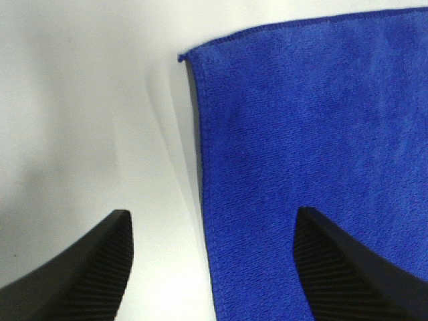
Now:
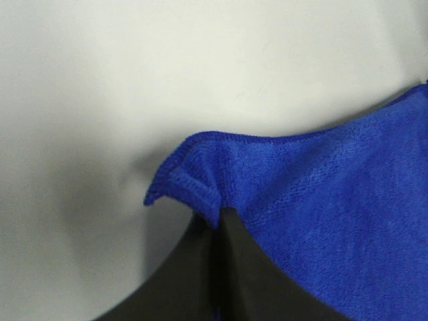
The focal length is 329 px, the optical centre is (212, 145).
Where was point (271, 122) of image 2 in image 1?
out of view
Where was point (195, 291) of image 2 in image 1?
on the gripper
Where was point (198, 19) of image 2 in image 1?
out of view
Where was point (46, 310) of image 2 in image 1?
[165, 91]
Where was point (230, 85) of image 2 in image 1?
out of view
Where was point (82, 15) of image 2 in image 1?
out of view
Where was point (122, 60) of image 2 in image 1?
out of view
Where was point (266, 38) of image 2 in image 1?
out of view
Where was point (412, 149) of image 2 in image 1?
out of view
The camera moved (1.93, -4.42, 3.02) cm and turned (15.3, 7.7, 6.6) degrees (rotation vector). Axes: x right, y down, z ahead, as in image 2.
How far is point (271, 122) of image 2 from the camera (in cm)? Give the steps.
Same point in image 1: out of view, so can't triangulate
Estimated depth ≈ 20.7 cm
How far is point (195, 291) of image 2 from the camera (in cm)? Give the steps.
Same point in image 1: it moves with the camera, so can't triangulate
Estimated depth ≈ 6.9 cm
